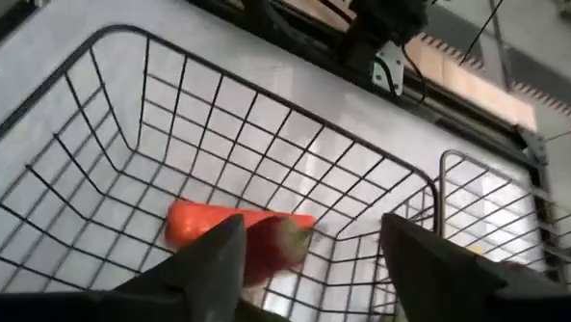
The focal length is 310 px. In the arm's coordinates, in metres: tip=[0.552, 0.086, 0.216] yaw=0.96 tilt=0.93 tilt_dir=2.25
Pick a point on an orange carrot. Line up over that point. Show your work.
Orange carrot: at (194, 217)
Spot straight below the gripper: (214, 304)
Error right in the image ≈ -0.031 m
Error up in the image ≈ 0.064 m
Image right, in the arm's axes = (cos(yaw), sin(yaw)) = (cos(0.96), sin(0.96)) = (0.574, 0.819)
Image up, in the arm's axes = (-sin(yaw), cos(yaw)) = (-0.819, 0.574)
Move = error right * image right + error up * image up = -0.031 * (0.574, 0.819) + 0.064 * (-0.819, 0.574) = (-0.070, 0.011) m
Goal = tip + move = (0.552, 0.086) + (-0.070, 0.011) = (0.482, 0.097) m
Distance to move = sqrt((-0.070)^2 + 0.011^2) = 0.071 m
Already lined up (within 0.02 m)? 0.071 >= 0.02, so no
